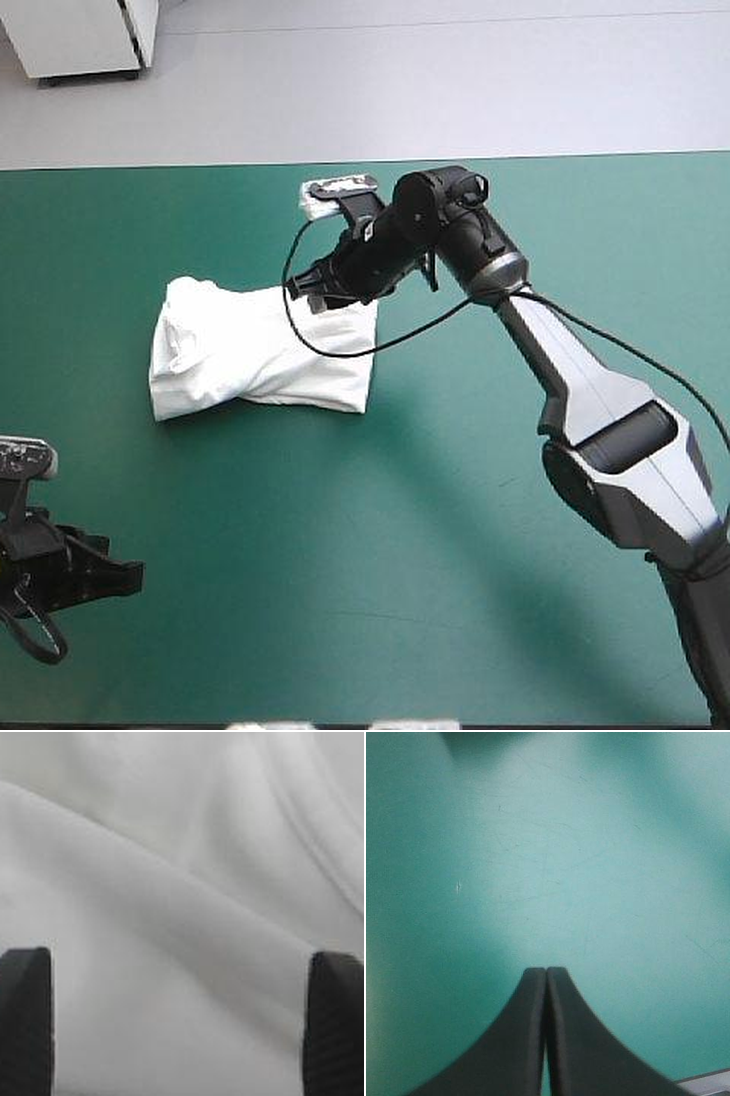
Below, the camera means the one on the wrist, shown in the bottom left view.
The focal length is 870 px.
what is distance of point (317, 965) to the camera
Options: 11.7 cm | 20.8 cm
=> 11.7 cm
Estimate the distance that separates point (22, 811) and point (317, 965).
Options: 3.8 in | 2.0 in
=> 3.8 in
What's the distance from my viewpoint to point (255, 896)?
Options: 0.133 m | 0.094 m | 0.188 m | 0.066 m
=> 0.188 m
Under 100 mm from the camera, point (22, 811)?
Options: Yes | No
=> No
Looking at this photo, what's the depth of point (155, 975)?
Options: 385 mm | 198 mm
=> 198 mm
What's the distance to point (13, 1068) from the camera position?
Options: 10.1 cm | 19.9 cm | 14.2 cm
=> 10.1 cm
